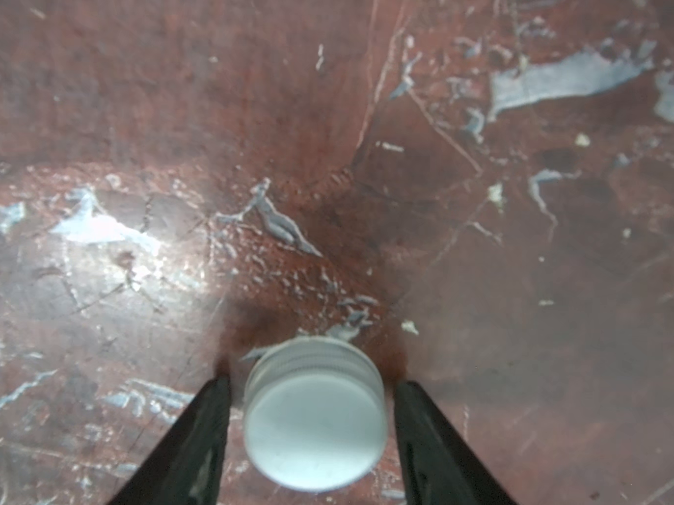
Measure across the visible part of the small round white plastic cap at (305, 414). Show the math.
Real span ≈ 3.7 cm
Endpoints: (245, 414), (386, 414)
Span in the image = 386 − 245 = 141 px
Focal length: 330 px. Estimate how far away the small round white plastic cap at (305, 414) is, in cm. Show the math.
Depth = focal length × real span ÷ span in the image = 330 × 3.7 ÷ 141 = 8.7 cm
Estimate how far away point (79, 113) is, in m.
0.075
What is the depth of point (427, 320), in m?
0.092
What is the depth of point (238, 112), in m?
0.075
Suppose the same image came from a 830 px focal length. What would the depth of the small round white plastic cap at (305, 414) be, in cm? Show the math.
Depth = focal length × real span ÷ span in the image = 830 × 3.7 ÷ 141 = 21.8 cm
